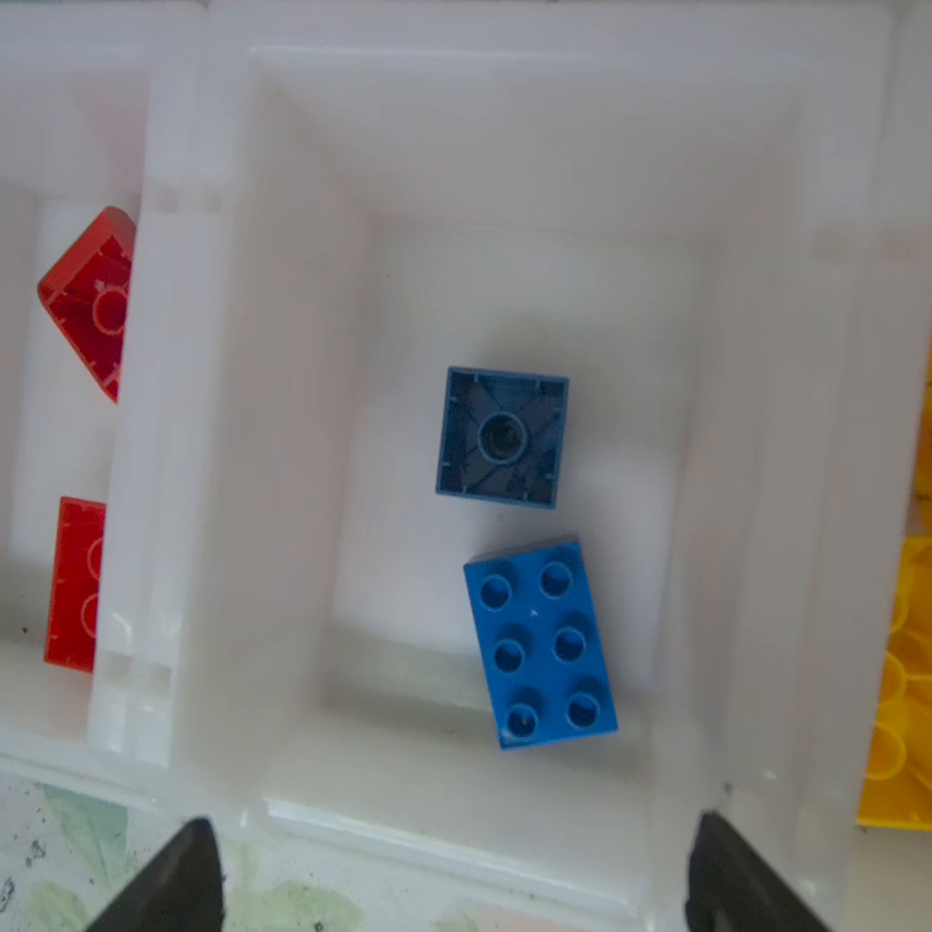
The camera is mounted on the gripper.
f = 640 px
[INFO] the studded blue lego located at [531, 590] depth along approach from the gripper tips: 7.6 centimeters
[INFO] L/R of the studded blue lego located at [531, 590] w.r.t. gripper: right
